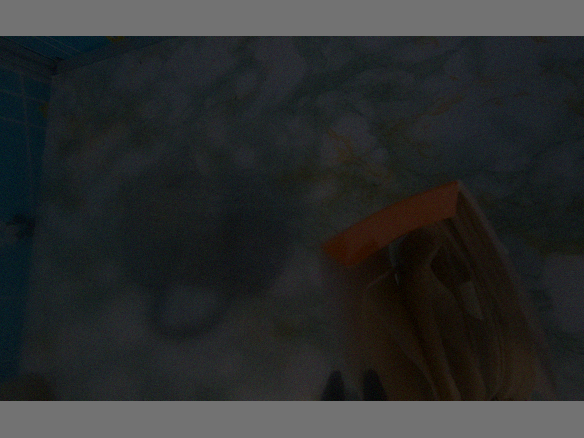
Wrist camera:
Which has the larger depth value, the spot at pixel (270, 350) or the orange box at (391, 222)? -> spot at pixel (270, 350)
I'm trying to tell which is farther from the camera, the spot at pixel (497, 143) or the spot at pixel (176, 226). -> spot at pixel (176, 226)
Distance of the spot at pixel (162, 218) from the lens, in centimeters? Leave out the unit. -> 24.1
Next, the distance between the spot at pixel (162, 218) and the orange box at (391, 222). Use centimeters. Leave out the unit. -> 19.8
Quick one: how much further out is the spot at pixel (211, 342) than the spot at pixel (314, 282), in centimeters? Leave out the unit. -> 7.3
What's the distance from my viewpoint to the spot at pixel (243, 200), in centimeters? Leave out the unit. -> 22.4
